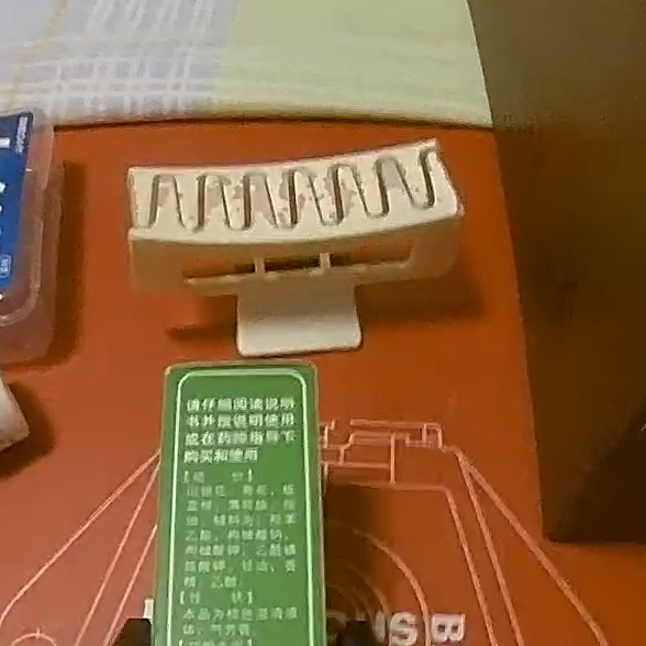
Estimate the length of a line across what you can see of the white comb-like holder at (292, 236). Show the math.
Actual size ~ 8.4 cm
Opposite edges: (130, 268), (459, 238)
Apparent size = sqrt((459 - 130)**2 + (268 - 238)**2) = 330 px
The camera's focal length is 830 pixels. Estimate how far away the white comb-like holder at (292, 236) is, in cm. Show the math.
Depth = focal length * actual size / apparent size = 830 * 8.4 / 330 = 21.1 cm
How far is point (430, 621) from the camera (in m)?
0.194
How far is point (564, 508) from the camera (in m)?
0.186
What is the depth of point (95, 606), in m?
0.201
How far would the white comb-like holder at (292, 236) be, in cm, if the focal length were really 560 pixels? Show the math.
Depth = focal length * actual size / apparent size = 560 * 8.4 / 330 = 14.3 cm
